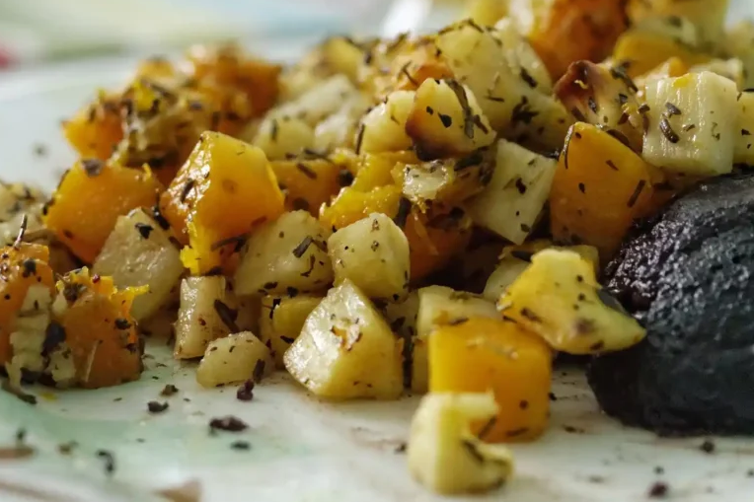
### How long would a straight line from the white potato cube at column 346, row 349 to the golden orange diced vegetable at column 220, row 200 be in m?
0.036 meters

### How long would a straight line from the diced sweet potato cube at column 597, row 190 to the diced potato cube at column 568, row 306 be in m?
0.029 meters

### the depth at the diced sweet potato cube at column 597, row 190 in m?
0.316 meters

